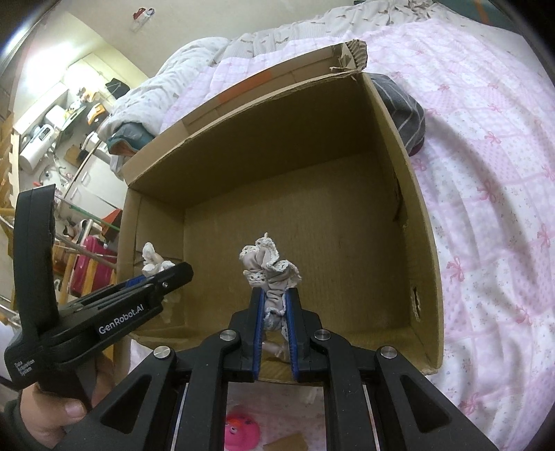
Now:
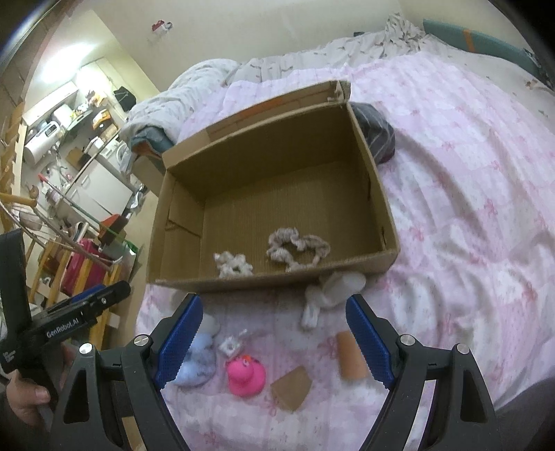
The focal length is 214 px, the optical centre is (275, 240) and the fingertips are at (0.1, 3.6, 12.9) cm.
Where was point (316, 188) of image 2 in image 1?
[322, 196]
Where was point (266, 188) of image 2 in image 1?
[256, 196]
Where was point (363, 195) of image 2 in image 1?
[388, 211]
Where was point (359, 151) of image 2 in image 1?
[383, 144]
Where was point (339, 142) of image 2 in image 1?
[354, 130]
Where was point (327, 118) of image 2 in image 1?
[334, 95]
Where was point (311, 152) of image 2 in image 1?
[314, 147]
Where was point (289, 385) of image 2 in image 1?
[283, 448]
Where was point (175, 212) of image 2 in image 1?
[144, 238]
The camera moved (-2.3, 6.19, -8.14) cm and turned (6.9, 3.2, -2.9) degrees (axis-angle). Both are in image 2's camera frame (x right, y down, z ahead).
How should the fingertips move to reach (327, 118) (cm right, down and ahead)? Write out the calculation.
Match in image 1: (334, 95)
Lens distortion: too large to triangulate
Depth ≈ 22.5 cm
Right of the camera ≈ 6.4 cm
Down from the camera ≈ -15.0 cm
From the fingertips = (right, down, depth) - fingertips = (6.4, -15.0, 22.5) - (0.1, 3.6, 12.9) = (6.3, -18.6, 9.6) cm
Would the fingertips close on that exact spot? no
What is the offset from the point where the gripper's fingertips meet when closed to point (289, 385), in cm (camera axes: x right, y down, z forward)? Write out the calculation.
Match in image 1: (283, 448)
Lens distortion: too large to triangulate
Depth ≈ 18.0 cm
Right of the camera ≈ 1.4 cm
Down from the camera ≈ 14.7 cm
From the fingertips = (right, down, depth) - fingertips = (1.4, 14.7, 18.0) - (0.1, 3.6, 12.9) = (1.3, 11.1, 5.1) cm
Would the fingertips close on that exact spot? no
